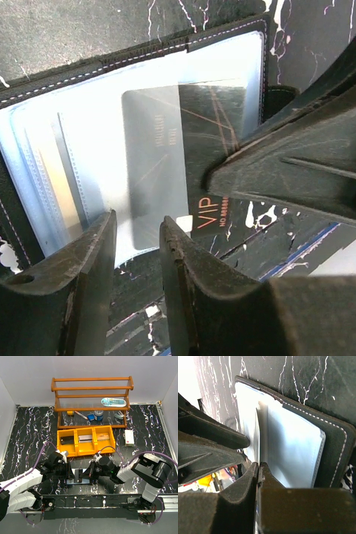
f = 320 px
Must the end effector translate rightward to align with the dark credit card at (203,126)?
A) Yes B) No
A
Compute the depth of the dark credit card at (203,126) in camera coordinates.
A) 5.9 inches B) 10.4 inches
A
